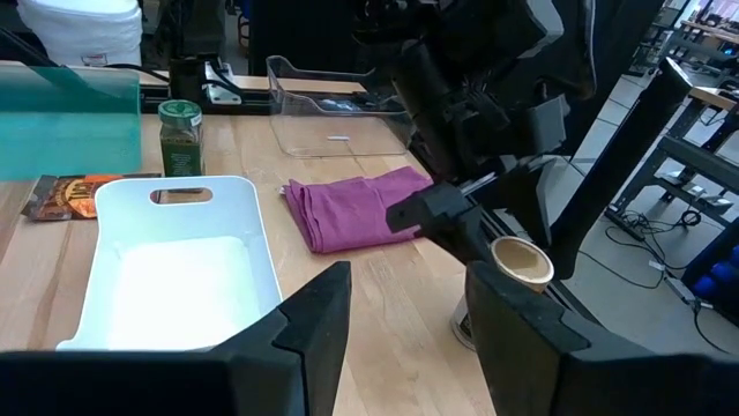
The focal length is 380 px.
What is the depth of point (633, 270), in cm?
202.5
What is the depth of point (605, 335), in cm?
6.4
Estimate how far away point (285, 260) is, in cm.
42.3
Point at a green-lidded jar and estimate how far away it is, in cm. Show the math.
Pixel: (180, 113)
Opposite edges: (161, 138), (201, 137)
Apparent size = sqrt((201 - 161)^2 + (138 - 137)^2) = 40 px
True size ≈ 4.3 cm
Depth = focal length * true size / apparent size = 380 * 4.3 / 40 = 40.9 cm
